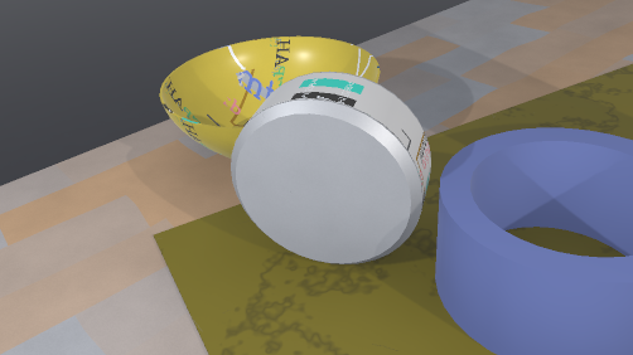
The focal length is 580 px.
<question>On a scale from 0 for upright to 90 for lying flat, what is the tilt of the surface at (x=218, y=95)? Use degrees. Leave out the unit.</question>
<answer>41</answer>
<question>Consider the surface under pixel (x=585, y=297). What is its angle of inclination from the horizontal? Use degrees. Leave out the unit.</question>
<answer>90</answer>
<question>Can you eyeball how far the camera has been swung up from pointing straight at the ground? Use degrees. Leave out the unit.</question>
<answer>56</answer>
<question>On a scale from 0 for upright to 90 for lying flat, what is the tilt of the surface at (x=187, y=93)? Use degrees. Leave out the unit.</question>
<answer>31</answer>
